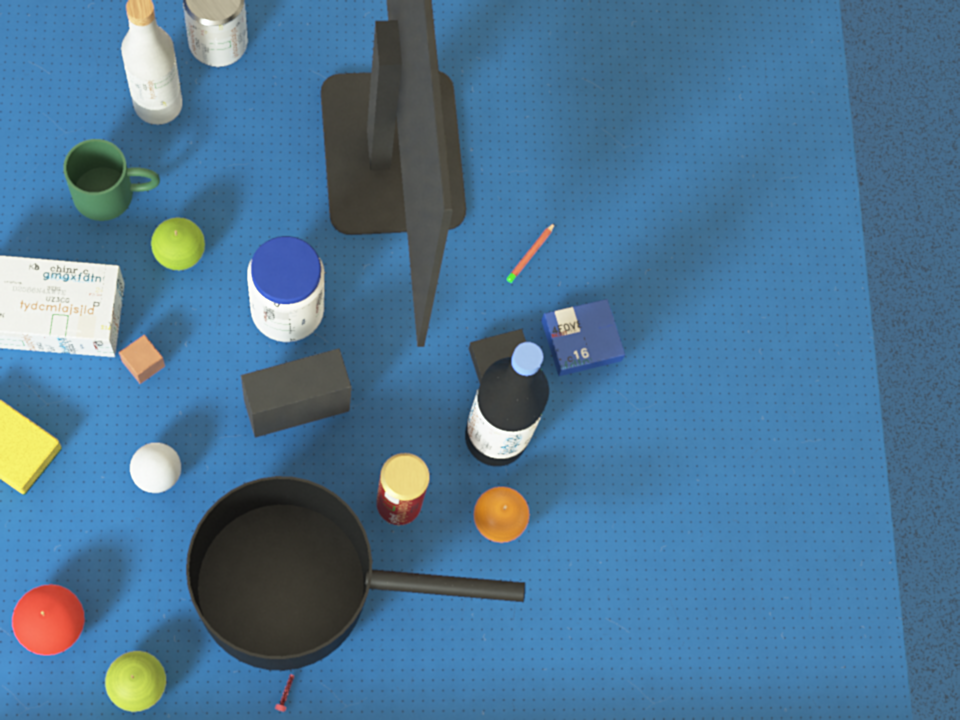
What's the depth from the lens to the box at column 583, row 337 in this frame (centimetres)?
197
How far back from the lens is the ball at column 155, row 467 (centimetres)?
184
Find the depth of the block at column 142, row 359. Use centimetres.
190
